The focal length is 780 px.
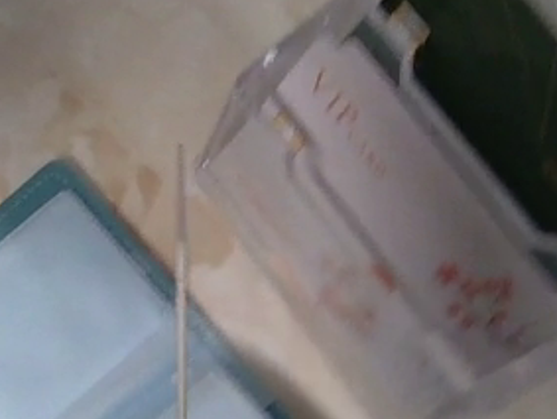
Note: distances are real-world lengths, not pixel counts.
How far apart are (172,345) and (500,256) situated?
9.1cm

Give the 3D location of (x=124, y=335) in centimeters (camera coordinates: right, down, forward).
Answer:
(-4.4, 3.6, 21.9)

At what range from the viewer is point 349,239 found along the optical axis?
0.214 meters

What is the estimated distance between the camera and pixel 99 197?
23.8 cm

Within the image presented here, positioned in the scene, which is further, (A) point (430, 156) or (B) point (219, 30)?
(B) point (219, 30)

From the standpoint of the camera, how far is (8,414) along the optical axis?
21.2 centimetres

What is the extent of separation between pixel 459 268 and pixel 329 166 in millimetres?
43

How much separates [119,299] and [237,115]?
0.063m

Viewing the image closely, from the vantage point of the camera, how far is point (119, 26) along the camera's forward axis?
251 millimetres

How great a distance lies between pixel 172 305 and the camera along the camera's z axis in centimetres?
22.3

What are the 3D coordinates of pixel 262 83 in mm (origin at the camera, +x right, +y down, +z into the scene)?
(-5, -33, 213)

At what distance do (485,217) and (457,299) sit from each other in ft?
0.077

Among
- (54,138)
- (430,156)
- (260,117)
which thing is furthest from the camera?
(54,138)

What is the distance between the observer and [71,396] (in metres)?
0.214

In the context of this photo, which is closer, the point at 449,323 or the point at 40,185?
the point at 449,323

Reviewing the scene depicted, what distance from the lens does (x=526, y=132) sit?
0.196 m

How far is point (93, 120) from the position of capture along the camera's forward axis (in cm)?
24.3
